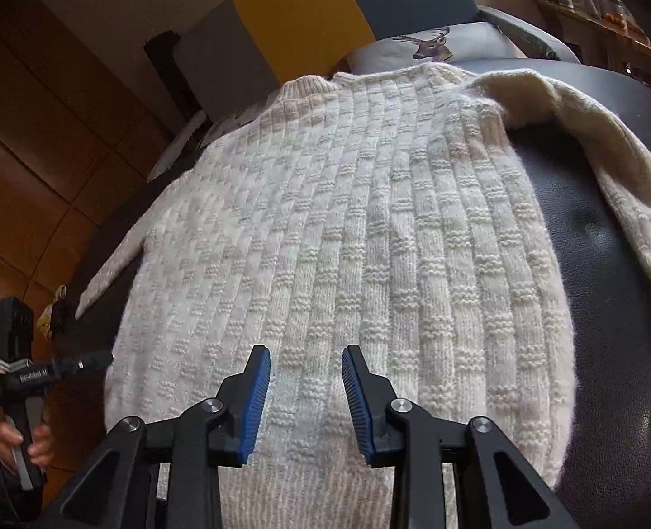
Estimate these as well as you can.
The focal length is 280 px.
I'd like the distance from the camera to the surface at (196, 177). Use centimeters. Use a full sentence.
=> The estimated depth of the surface at (196, 177) from the camera is 39.8 centimetres.
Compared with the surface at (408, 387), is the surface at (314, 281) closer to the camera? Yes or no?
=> No
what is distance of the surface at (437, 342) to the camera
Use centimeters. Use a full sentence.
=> The distance between the lens and the surface at (437, 342) is 13.5 centimetres.
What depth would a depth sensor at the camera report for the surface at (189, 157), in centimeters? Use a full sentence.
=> In camera coordinates, the surface at (189, 157) has a depth of 57.7 centimetres.
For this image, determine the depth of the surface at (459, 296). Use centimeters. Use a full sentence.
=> From the lens, the surface at (459, 296) is about 14.1 centimetres away.
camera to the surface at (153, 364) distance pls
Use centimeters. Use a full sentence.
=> The depth at the surface at (153, 364) is 21.6 centimetres.
